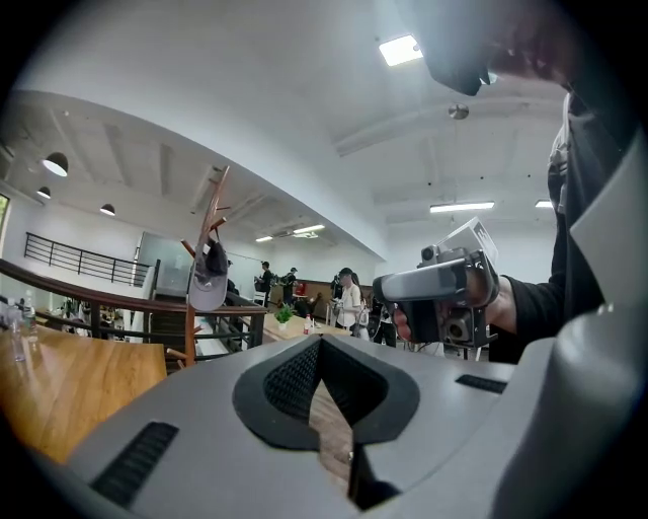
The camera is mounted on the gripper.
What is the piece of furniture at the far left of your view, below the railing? A wooden table
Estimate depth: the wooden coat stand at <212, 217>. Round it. That's 0.5 m.
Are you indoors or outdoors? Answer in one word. Indoors
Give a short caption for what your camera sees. Person holding a handheld device indoors
